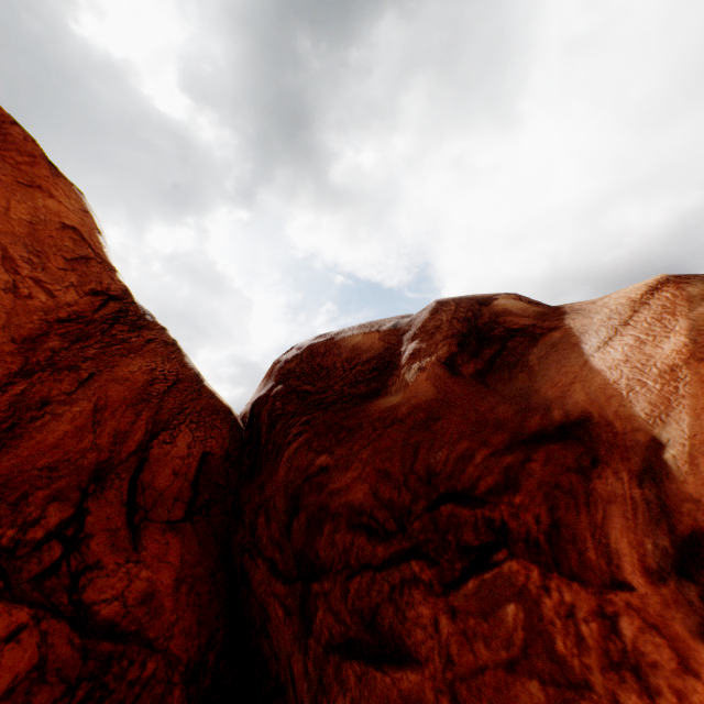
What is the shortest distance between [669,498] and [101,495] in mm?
10110

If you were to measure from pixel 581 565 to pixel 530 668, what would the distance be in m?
1.41

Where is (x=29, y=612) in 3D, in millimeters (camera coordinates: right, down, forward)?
(-5217, 4203, 5688)

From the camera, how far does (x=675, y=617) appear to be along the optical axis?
12.6 feet

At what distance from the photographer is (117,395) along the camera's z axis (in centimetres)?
906

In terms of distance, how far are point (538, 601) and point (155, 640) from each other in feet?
24.0

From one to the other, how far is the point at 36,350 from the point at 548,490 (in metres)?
10.9

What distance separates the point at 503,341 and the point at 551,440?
2767mm

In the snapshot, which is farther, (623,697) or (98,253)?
(98,253)

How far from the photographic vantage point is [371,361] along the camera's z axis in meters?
11.3

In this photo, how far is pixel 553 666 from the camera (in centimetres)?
430

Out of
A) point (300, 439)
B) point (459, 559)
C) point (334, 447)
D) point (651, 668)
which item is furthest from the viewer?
point (300, 439)

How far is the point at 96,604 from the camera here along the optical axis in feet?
21.7

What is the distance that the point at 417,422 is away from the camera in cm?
789

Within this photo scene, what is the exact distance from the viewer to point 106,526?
748 cm

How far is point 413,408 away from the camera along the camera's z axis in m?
8.14

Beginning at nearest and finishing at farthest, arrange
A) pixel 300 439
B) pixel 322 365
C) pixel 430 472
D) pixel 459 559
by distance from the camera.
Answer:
pixel 459 559 → pixel 430 472 → pixel 300 439 → pixel 322 365

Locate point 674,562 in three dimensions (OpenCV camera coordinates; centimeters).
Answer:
(370, 242, 404)

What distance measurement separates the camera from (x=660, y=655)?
3.78 m

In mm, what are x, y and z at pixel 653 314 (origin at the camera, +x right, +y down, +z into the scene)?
(4989, -627, 5816)

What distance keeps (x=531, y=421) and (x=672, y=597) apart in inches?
121

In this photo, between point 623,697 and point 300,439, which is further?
point 300,439

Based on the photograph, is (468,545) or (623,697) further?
(468,545)
